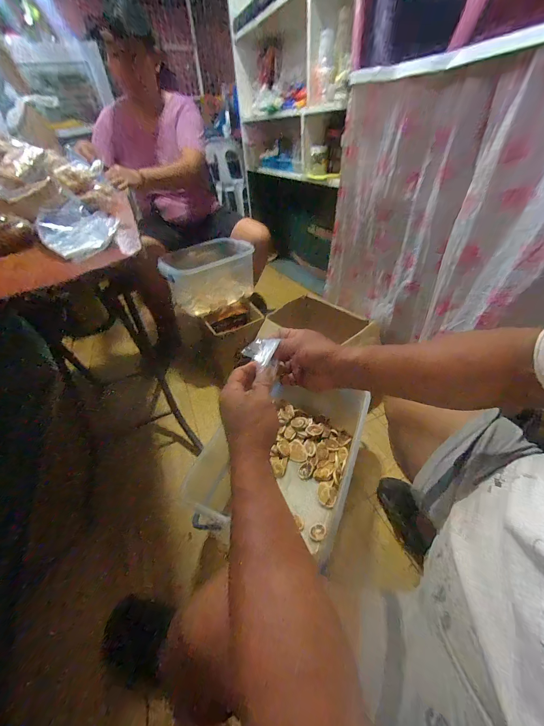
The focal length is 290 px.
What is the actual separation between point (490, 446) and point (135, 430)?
0.96 metres

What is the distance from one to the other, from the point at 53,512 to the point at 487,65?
1359 mm

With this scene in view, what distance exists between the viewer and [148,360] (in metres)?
1.10

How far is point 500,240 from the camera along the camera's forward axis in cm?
57.9

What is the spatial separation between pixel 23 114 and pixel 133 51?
0.73 meters

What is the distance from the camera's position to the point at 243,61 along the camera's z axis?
153.8 cm

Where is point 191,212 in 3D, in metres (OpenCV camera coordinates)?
(-0.336, -0.627, 1.192)

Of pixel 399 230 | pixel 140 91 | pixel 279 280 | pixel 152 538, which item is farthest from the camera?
pixel 279 280

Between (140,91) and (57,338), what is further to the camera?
(140,91)

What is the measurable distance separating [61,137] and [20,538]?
1667 millimetres

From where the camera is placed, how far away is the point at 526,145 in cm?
50.1

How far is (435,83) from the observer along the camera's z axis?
0.66 meters

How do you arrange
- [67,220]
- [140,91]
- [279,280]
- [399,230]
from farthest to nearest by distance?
[279,280], [140,91], [399,230], [67,220]

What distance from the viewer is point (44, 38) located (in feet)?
4.14

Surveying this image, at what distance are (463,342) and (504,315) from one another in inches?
12.54

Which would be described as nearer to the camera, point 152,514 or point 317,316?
point 152,514

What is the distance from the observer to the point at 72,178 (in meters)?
0.55

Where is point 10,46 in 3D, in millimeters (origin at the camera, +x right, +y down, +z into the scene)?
(-1105, -1335, 1205)

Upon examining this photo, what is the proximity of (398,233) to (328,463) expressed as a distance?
74.4cm

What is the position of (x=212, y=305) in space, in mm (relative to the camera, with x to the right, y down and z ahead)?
(-246, -238, 1174)

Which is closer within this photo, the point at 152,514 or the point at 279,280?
the point at 152,514

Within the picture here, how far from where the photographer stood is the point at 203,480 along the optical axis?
703 millimetres

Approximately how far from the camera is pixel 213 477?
725mm
